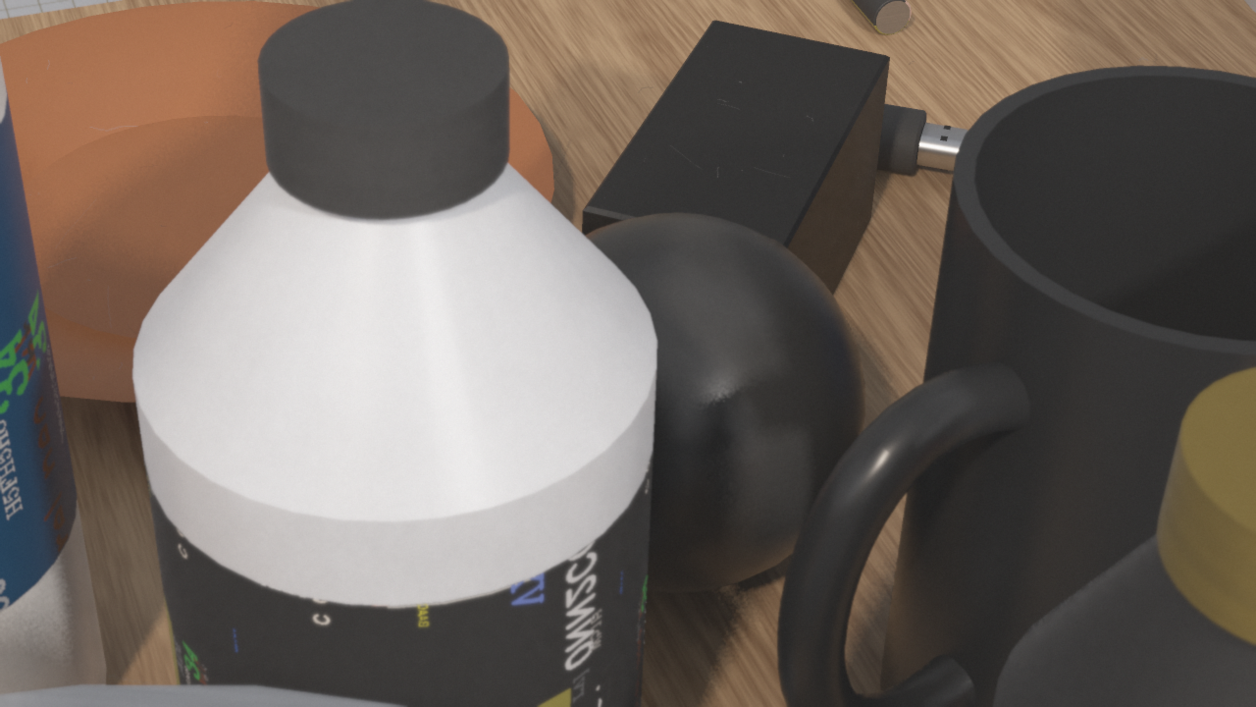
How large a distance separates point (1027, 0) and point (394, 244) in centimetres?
34.6

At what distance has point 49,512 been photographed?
0.331 meters

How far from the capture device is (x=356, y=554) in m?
0.262

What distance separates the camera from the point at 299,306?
0.260 m

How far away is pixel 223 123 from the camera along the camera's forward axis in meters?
0.503

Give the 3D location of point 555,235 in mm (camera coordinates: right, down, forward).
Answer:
(-9, -15, 276)

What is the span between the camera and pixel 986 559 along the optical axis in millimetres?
321

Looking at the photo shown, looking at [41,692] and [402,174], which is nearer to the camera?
[41,692]

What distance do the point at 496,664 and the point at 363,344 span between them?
0.157ft

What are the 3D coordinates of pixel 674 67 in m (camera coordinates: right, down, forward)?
(0.012, -0.071, 0.536)

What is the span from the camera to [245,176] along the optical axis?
486mm

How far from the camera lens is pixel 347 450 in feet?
0.849

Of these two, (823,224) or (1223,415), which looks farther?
(823,224)

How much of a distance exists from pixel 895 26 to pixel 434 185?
0.316 meters

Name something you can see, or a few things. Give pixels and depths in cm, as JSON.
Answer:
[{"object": "bottle", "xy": [399, 398], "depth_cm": 25.9}]

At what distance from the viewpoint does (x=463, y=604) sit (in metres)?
0.270

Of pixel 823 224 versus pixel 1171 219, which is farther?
pixel 823 224

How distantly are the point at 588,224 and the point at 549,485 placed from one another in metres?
0.153
